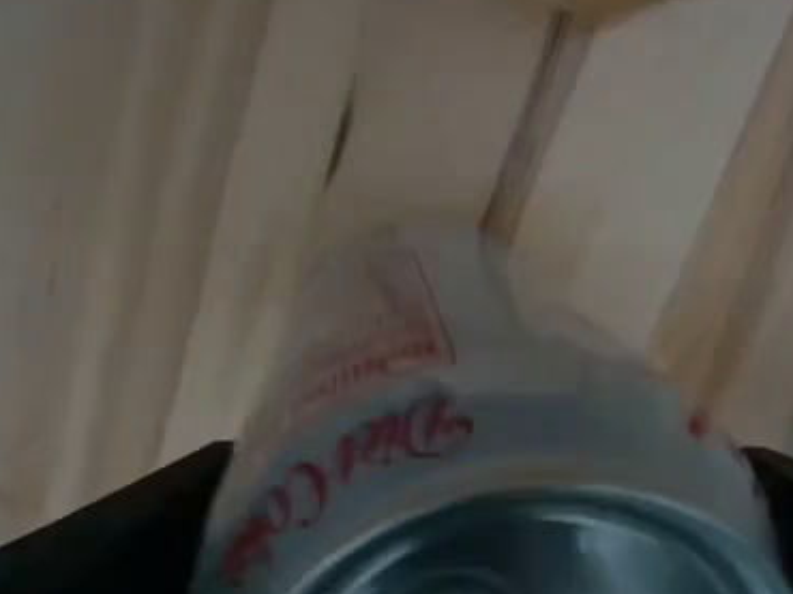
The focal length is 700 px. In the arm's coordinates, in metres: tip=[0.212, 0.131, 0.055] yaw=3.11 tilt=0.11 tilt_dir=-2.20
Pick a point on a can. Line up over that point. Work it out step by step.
Can: pixel (489, 577)
Where the gripper would land: (508, 484)
Gap right in the image ≈ -0.007 m
Gap up in the image ≈ 0.009 m (measured parallel to the ground, though from here the point appears below the landing spot)
Image right, in the arm's axes = (cos(yaw), sin(yaw)) = (cos(3.11), sin(3.11)) = (-1.000, 0.032)
Image up, in the arm's axes = (-sin(yaw), cos(yaw)) = (-0.032, -1.000)
Move = gap right · image right + gap up · image up = -0.007 · (-1.000, 0.032) + 0.009 · (-0.032, -1.000) = (0.007, -0.009) m
Target = tip + move = (0.212, 0.131) + (0.007, -0.009) = (0.219, 0.122) m
Length of the move = √(0.007² + (-0.009)²) = 0.011 m
Lined up before moving (within 0.02 m)? 0.011 < 0.02, so yes
